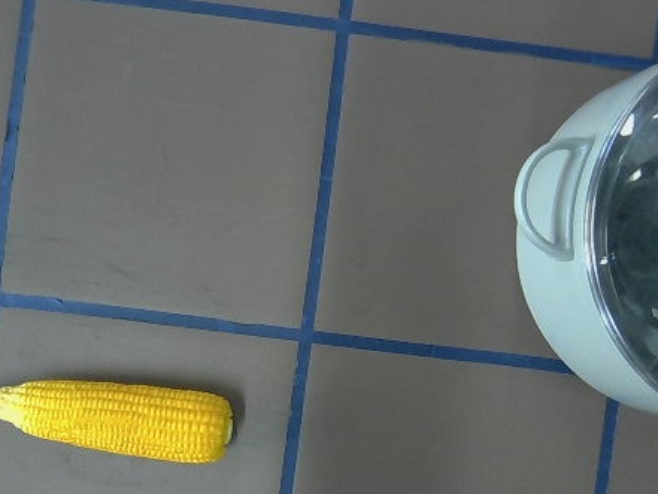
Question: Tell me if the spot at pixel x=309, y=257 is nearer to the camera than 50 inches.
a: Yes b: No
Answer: a

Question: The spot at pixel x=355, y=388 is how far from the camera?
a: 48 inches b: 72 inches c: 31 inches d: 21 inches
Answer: d

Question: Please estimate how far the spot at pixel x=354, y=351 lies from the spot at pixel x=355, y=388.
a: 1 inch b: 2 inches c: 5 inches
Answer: a

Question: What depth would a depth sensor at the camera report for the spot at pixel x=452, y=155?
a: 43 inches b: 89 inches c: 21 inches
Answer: c

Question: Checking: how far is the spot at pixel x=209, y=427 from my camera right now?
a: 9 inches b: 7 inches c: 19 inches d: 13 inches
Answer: c

